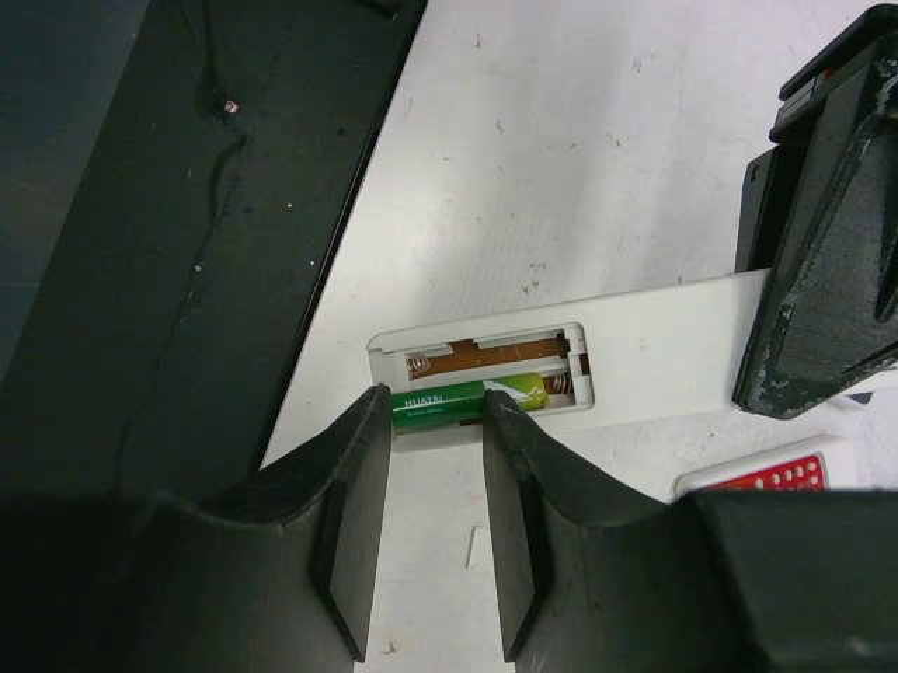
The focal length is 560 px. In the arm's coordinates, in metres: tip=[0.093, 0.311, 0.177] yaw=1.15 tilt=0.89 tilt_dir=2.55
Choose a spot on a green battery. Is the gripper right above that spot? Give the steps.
Green battery: at (462, 404)
Where the gripper would land: (433, 403)
Error right in the image ≈ 0.008 m
Error up in the image ≈ 0.000 m
Image right, in the arm's axes = (cos(yaw), sin(yaw)) = (cos(1.15), sin(1.15)) = (0.408, 0.913)
Image up, in the arm's axes = (-sin(yaw), cos(yaw)) = (-0.913, 0.408)
Move = error right · image right + error up · image up = 0.008 · (0.408, 0.913) + 0.000 · (-0.913, 0.408) = (0.003, 0.007) m
Goal = tip + move = (0.093, 0.311) + (0.003, 0.007) = (0.096, 0.318) m
Distance to move = √(0.003² + 0.007²) = 0.008 m
Lined up (within 0.02 m)? 0.008 < 0.02, so yes
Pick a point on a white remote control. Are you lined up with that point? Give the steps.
White remote control: at (660, 349)
Where the gripper would land: (433, 403)
Error right in the image ≈ 0.057 m
Error up in the image ≈ 0.015 m
Image right, in the arm's axes = (cos(yaw), sin(yaw)) = (cos(1.15), sin(1.15)) = (0.408, 0.913)
Image up, in the arm's axes = (-sin(yaw), cos(yaw)) = (-0.913, 0.408)
Move = error right · image right + error up · image up = 0.057 · (0.408, 0.913) + 0.015 · (-0.913, 0.408) = (0.010, 0.058) m
Goal = tip + move = (0.093, 0.311) + (0.010, 0.058) = (0.103, 0.369) m
Distance to move = √(0.010² + 0.058²) = 0.059 m
Lined up (within 0.02 m)? 0.059 ≥ 0.02, so no
